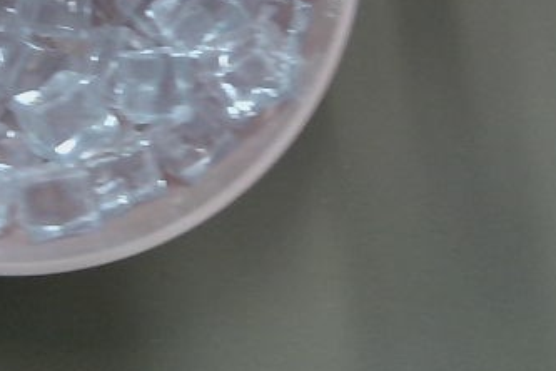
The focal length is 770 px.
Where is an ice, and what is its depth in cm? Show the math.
Position in the image: (54, 196)
Opposite edges: (16, 209), (95, 192)
Apparent size = √((95 - 16)² + (209 - 192)²) = 81 px
True size ≈ 2.5 cm
Distance from the camera = focal length · true size / apparent size = 770 · 2.5 / 81 = 23.8 cm
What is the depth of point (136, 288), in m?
0.315
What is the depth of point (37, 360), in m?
0.313
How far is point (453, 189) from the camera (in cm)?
32.2
